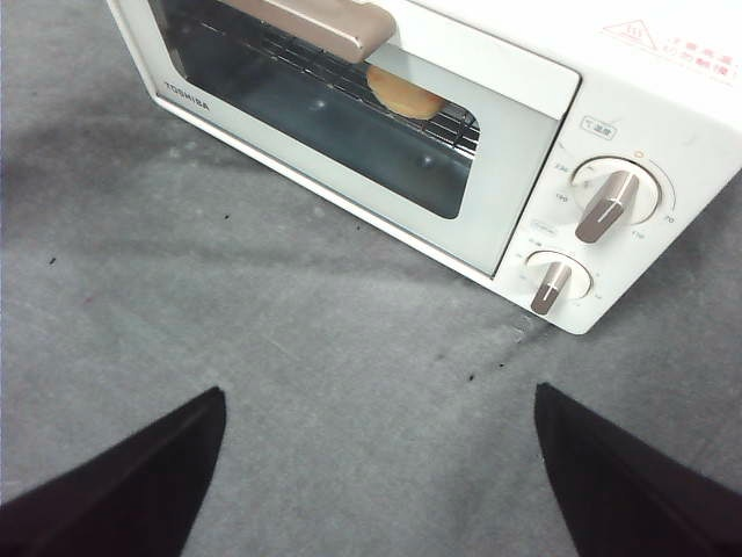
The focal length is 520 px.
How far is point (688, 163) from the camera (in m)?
0.197
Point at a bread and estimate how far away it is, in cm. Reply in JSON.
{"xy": [400, 95], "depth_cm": 28.9}
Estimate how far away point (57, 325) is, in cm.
35.1
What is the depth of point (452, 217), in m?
0.316
